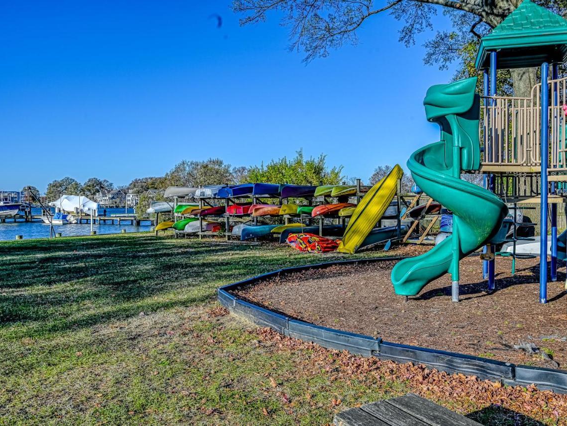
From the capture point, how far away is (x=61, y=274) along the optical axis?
9.33m

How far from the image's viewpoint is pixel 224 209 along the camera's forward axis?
19727 millimetres

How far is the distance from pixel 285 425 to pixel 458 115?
461cm

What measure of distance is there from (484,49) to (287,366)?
590cm

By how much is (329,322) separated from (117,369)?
2.38 metres

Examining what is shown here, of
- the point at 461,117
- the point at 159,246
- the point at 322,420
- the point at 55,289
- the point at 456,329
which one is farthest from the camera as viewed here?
the point at 159,246

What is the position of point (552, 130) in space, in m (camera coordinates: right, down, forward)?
(4.00, -1.22, 6.61)

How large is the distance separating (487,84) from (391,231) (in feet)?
24.1

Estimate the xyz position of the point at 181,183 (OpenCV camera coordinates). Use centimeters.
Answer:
(-928, -273, 4140)

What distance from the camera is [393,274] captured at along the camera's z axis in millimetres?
6291

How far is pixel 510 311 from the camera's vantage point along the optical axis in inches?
221

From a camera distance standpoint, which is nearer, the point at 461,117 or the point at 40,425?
the point at 40,425

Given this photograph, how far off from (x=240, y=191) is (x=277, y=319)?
1318 centimetres

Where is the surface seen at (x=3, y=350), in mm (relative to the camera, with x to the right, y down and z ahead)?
(-2747, 1345, 4488)

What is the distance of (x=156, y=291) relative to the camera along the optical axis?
741 cm

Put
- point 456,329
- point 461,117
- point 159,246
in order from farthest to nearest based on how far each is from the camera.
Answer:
1. point 159,246
2. point 461,117
3. point 456,329

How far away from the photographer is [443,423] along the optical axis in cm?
190

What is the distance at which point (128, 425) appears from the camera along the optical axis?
2.98 metres

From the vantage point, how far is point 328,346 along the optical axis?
14.5 feet

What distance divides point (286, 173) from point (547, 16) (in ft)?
63.0

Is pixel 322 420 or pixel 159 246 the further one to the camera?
pixel 159 246

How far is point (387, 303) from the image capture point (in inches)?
247

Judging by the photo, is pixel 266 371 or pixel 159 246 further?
pixel 159 246
